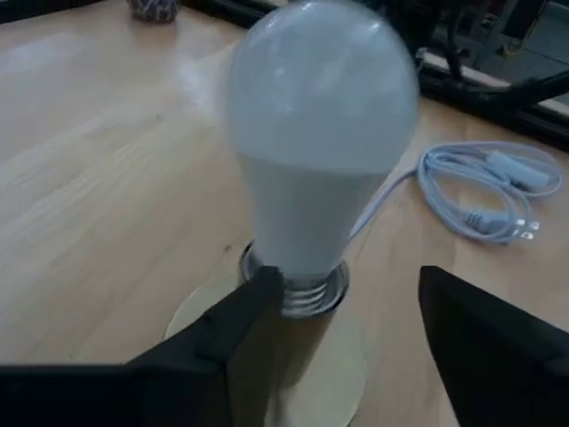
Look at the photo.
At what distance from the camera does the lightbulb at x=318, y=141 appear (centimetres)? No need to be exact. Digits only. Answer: 10
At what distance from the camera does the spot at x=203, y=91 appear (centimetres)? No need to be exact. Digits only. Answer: 38
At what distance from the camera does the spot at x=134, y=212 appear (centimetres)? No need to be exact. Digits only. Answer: 25
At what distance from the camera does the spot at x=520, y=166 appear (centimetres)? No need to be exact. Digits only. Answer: 36
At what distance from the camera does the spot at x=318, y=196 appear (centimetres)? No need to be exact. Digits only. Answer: 10
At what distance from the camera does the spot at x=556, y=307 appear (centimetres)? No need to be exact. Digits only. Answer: 25
